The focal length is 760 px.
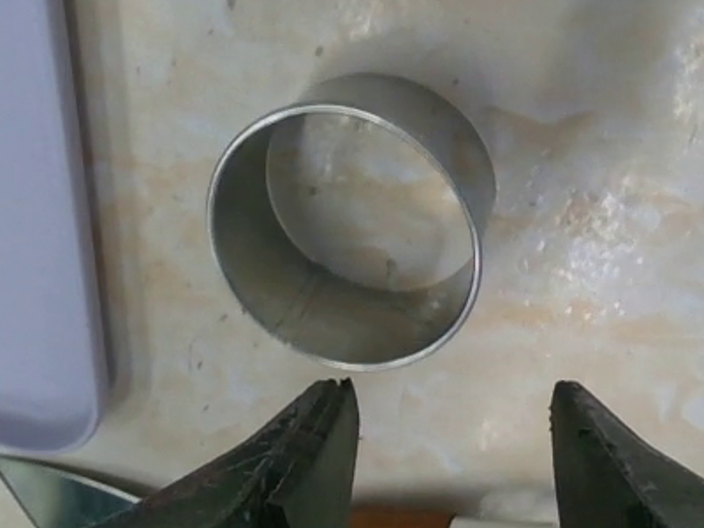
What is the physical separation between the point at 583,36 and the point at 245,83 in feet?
0.295

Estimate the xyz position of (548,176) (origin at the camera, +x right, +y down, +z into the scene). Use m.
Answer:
(0.053, -0.023, 0.199)

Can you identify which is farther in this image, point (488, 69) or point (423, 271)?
point (423, 271)

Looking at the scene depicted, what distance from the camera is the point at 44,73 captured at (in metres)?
0.226

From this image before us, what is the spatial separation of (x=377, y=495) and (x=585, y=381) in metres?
0.093

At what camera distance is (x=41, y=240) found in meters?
0.257

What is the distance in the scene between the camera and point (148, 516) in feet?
0.283

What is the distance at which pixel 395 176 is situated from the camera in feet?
0.699

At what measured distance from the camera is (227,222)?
204 mm

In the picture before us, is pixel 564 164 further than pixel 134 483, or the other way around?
pixel 134 483

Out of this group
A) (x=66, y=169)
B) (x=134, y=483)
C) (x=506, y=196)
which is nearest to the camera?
(x=506, y=196)

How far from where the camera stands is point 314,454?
109 mm

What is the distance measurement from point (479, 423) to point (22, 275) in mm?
157

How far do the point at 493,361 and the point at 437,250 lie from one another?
4.1cm

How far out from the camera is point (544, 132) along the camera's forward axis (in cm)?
19.4

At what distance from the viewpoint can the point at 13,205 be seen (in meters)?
0.253

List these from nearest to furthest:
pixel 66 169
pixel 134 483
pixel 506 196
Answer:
pixel 506 196 < pixel 66 169 < pixel 134 483

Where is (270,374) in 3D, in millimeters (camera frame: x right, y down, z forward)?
(-26, 37, 261)

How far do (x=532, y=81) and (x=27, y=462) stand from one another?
24.8 cm

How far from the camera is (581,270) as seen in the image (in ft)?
0.687

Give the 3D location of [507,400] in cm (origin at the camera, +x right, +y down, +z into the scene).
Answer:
(5.0, 4.4, 23.9)

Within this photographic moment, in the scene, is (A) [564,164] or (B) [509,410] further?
(B) [509,410]

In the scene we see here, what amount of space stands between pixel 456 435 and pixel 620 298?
76 millimetres
